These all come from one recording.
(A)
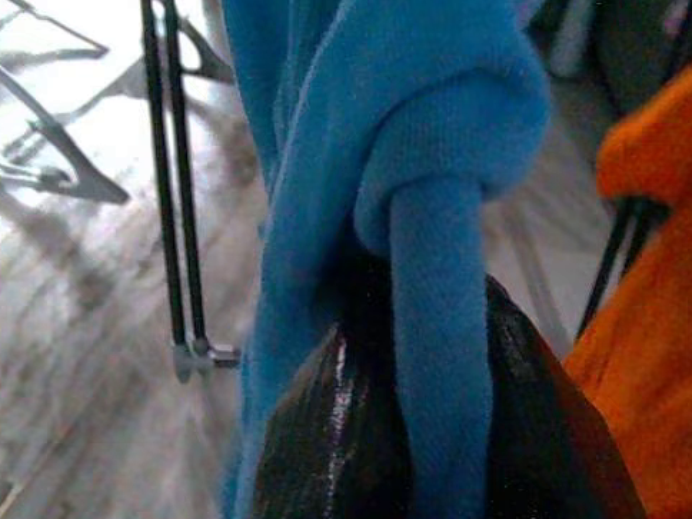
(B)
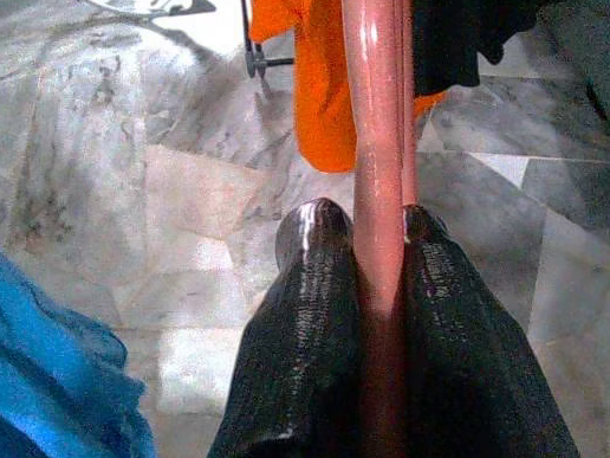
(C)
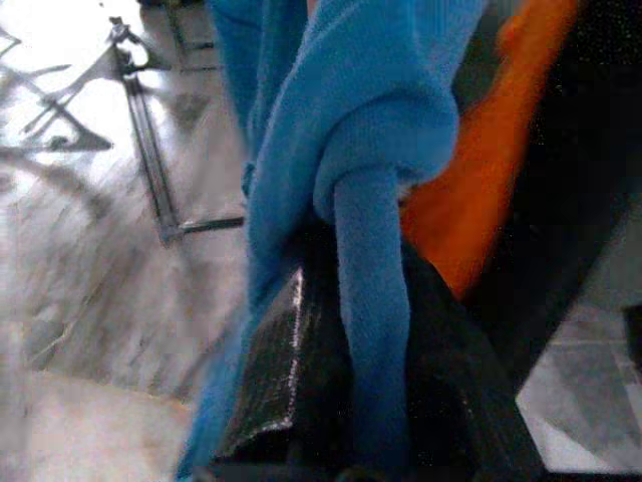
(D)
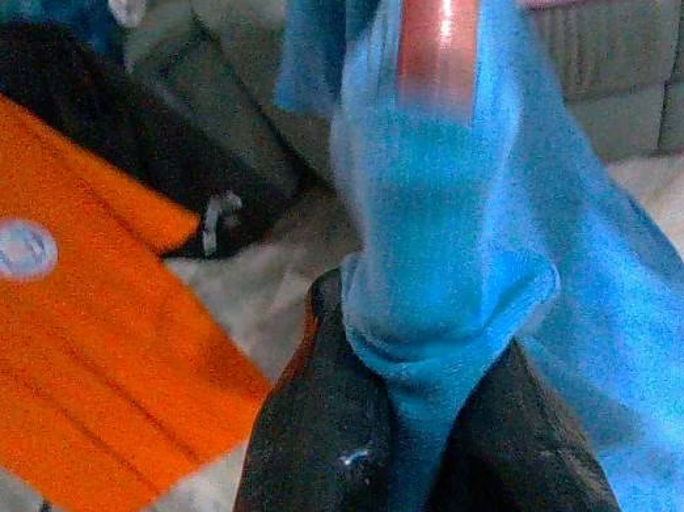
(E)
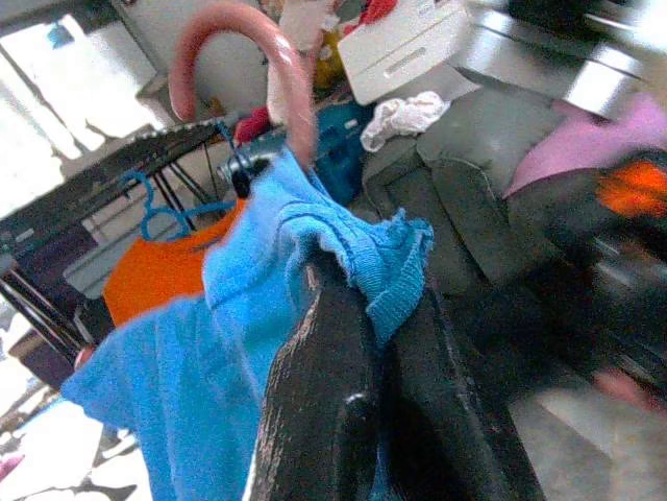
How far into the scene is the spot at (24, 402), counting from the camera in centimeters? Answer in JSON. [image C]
{"estimate_cm": 69.3}
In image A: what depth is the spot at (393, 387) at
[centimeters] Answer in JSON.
{"estimate_cm": 6.1}
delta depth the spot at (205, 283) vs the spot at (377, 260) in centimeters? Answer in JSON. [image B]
{"estimate_cm": 83.1}
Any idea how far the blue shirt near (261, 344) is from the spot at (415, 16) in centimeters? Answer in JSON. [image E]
{"estimate_cm": 106.1}
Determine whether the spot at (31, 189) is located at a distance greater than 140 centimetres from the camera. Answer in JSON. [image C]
{"estimate": false}
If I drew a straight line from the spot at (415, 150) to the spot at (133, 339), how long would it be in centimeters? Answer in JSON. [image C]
{"estimate_cm": 81.3}
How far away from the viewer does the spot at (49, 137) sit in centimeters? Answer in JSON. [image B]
{"estimate_cm": 120.3}
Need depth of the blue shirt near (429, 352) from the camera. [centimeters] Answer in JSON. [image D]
{"estimate_cm": 6.1}
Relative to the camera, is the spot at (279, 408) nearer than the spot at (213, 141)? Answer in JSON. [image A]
{"estimate": true}
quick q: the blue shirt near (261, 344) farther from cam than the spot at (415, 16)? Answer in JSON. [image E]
{"estimate": false}
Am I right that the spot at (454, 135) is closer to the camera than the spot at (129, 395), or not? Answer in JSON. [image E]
{"estimate": false}
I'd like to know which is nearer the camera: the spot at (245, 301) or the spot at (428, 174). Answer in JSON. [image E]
{"estimate": "spot at (245, 301)"}
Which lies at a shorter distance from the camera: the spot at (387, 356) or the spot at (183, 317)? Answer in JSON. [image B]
{"estimate": "spot at (387, 356)"}
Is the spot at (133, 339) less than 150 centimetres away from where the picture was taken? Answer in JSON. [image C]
{"estimate": true}
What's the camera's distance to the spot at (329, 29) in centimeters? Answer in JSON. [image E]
{"estimate_cm": 127.1}
